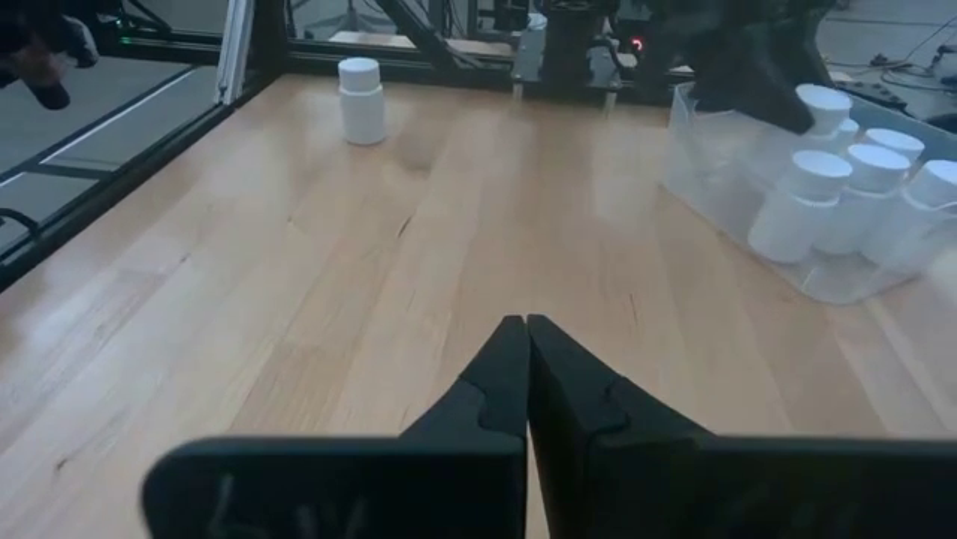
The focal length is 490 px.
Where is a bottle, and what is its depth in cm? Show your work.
Position in the image: (361, 87)
Endpoints: (359, 57), (364, 144)
Size in the image = √((364 − 359)² + (144 − 57)²) = 87 px
True size ≈ 7.6 cm
Distance = focal length × true size ÷ size in the image = 490 × 7.6 ÷ 87 = 42.8 cm
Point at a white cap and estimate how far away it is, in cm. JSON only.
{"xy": [882, 166], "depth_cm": 31.8}
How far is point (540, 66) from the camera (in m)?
0.57
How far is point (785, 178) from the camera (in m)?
0.33
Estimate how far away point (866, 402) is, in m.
0.26
